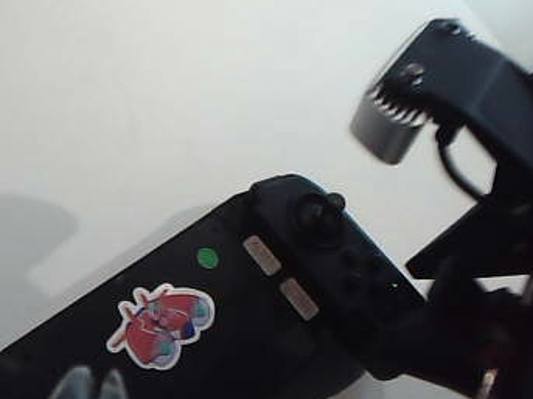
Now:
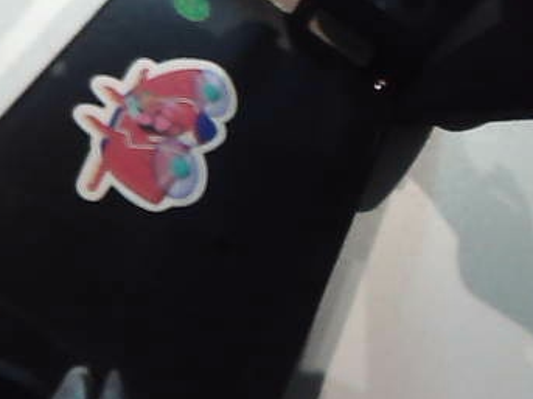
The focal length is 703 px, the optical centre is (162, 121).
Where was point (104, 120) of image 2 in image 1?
[133, 312]
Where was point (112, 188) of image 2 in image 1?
[124, 349]
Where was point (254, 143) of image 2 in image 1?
[213, 349]
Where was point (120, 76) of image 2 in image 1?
[151, 290]
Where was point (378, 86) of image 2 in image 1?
[309, 334]
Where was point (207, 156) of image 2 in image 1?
[183, 346]
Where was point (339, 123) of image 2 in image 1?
[272, 352]
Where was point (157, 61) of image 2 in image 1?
[175, 286]
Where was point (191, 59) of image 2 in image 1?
[195, 290]
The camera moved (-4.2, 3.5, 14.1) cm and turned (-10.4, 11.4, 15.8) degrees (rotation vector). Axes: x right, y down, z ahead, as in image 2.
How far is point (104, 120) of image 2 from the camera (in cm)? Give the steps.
Match in image 1: (133, 312)
Lens distortion: small
Without the rotation = (133, 312) rotated by (10.4, -11.4, -15.8) degrees = (30, 204)
Shift in y = 204 - 120 = 84 px
Pixels from centre = 204 - 121 = 83 px
Depth = (focal length * move down - pixels from centre * move ahead) / shift = (703 * 3.5 - 83 * 14.1) / 84 = (2460.5 - 1170.3) / 84 = 1290.2 / 84 = 15.4 cm
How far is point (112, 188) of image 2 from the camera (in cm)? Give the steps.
Match in image 1: (124, 349)
Lens distortion: small
Without the rotation = (124, 349) rotated by (10.4, -11.4, -15.8) degrees = (32, 240)
Shift in x = 32 - 112 = -80 px
Pixels from centre = 32 - 162 = -130 px
Depth = (focal length * move right - pixels from centre * move ahead) / shift = (703 * (-4.2) - (-130) * 14.1) / (-80) = (-2952.6 - (-1833)) / (-80) = -1119.6 / (-80) = 14.0 cm
